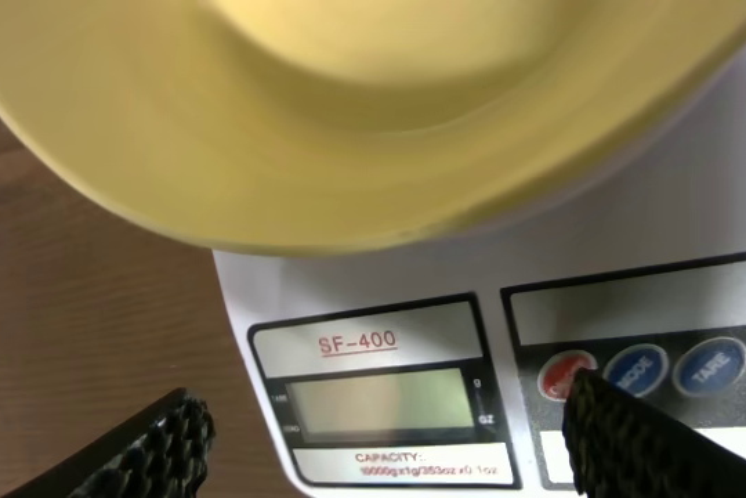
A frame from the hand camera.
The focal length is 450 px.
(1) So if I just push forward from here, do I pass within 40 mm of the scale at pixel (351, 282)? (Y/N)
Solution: Y.
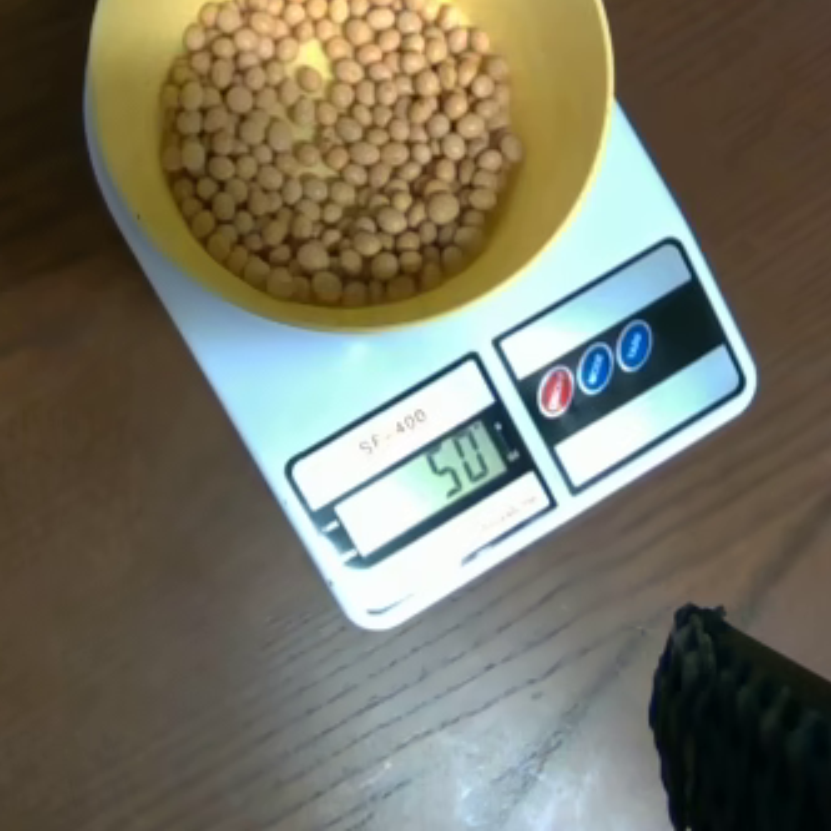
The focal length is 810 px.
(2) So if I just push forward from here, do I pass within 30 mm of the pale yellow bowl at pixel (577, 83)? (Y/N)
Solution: N.
